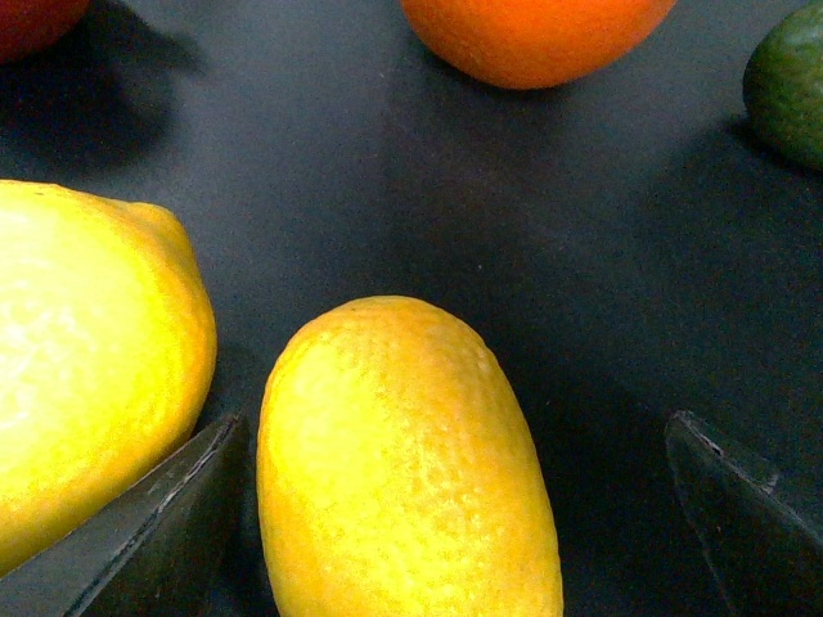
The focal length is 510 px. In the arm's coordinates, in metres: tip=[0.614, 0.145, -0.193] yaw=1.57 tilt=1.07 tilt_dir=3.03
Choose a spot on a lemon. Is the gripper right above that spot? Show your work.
Lemon: at (405, 462)
Where the gripper would land: (451, 429)
Gap right in the picture: about -0.013 m
Gap up in the picture: about -0.012 m
Picture right, in the arm's axes = (cos(yaw), sin(yaw)) = (cos(1.57), sin(1.57)) = (0.001, 1.000)
Picture up, in the arm's axes = (-sin(yaw), cos(yaw)) = (-1.000, 0.001)
Move = gap right * picture right + gap up * picture up = -0.013 * (0.001, 1.000) + (-0.012) * (-1.000, 0.001) = (0.012, -0.013) m
Goal = tip + move = (0.614, 0.145) + (0.012, -0.013) = (0.626, 0.132) m
Length of the move = sqrt(0.012^2 + (-0.013)^2) = 0.018 m
Lined up (within 0.02 m)? 0.018 < 0.02, so yes
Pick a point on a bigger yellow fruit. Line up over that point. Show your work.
Bigger yellow fruit: at (76, 373)
Where the gripper would land: (451, 429)
Gap right in the picture: about -0.061 m
Gap up in the picture: about -0.002 m
Picture right, in the arm's axes = (cos(yaw), sin(yaw)) = (cos(1.57), sin(1.57)) = (0.001, 1.000)
Picture up, in the arm's axes = (-sin(yaw), cos(yaw)) = (-1.000, 0.001)
Move = gap right * picture right + gap up * picture up = -0.061 * (0.001, 1.000) + (-0.002) * (-1.000, 0.001) = (0.002, -0.061) m
Goal = tip + move = (0.614, 0.145) + (0.002, -0.061) = (0.616, 0.084) m
Length of the move = sqrt(0.002^2 + (-0.061)^2) = 0.061 m
Lined up to begin with (within 0.02 m)? 0.061 >= 0.02, so no
